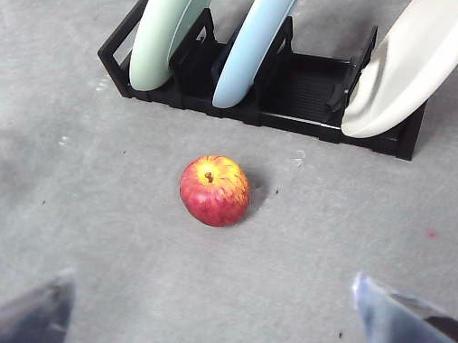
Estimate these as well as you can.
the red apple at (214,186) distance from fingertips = 28 cm
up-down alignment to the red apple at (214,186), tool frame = 6 cm down
